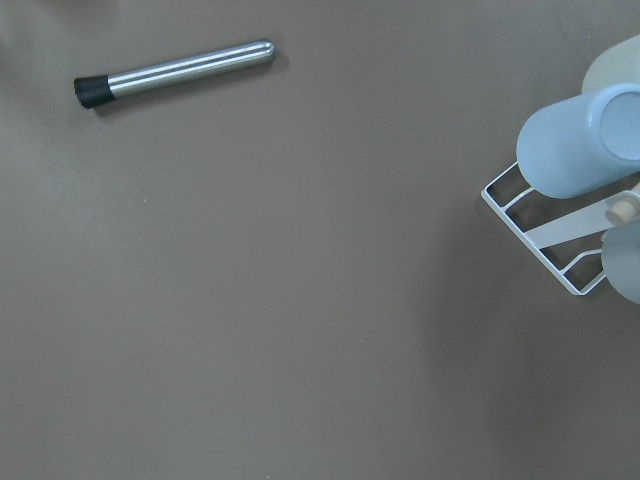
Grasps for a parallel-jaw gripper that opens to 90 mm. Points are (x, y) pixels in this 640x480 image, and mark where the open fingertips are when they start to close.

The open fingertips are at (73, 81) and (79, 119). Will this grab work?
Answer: No

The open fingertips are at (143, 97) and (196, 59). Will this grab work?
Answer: No

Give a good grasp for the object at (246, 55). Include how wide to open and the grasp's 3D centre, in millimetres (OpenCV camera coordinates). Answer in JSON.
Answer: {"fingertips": [[176, 56], [183, 94]], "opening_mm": 44, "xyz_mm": [-148, -176, 489]}

